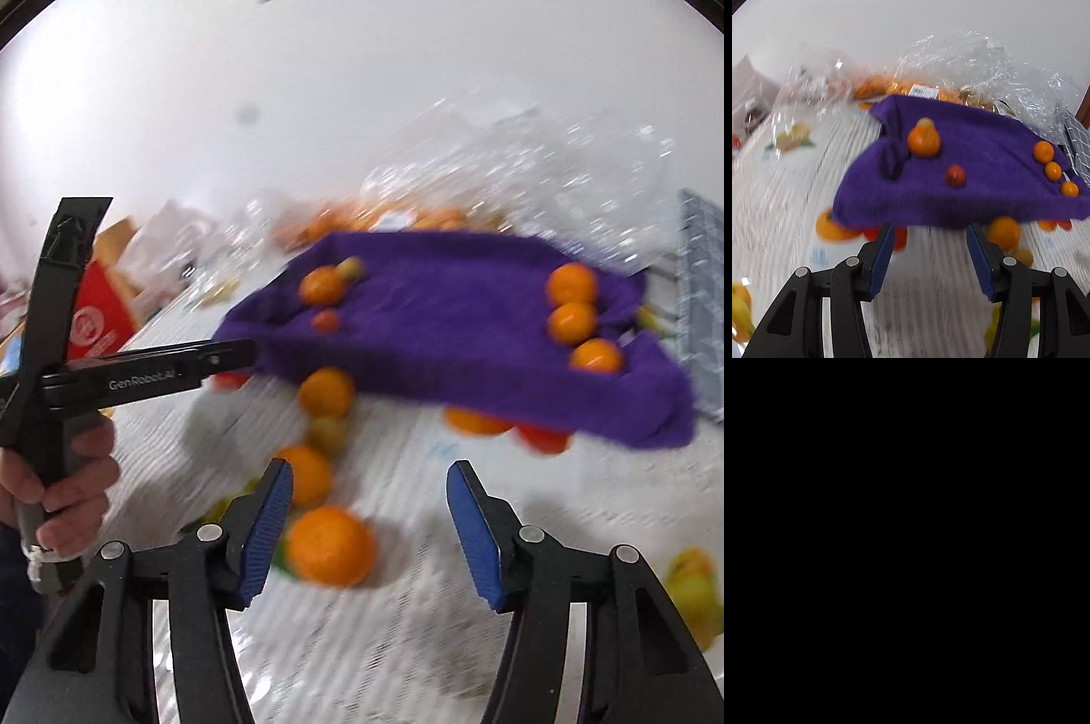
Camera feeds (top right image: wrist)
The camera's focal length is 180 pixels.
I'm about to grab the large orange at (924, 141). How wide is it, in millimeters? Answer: 40 mm
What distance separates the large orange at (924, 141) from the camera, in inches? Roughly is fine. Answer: 8 in
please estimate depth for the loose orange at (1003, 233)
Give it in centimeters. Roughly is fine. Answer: 15 cm
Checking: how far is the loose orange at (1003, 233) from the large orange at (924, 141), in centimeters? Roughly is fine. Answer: 13 cm
